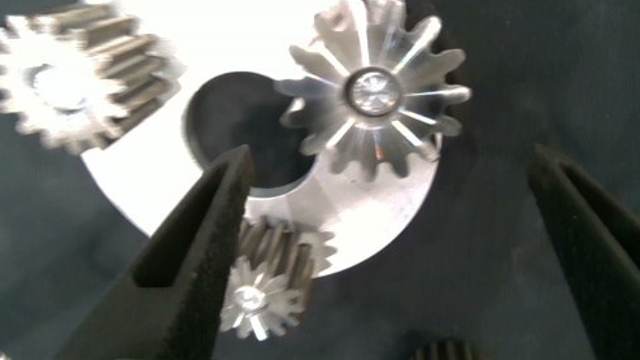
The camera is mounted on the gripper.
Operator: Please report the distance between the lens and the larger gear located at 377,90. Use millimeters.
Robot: 106 mm
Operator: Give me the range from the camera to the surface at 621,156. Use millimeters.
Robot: 146 mm
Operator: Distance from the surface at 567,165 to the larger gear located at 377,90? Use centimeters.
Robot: 5.5 cm
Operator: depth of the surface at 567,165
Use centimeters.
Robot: 10.8 cm
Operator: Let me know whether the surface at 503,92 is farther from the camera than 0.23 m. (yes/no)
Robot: no
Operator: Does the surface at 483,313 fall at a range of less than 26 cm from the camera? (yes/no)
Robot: yes
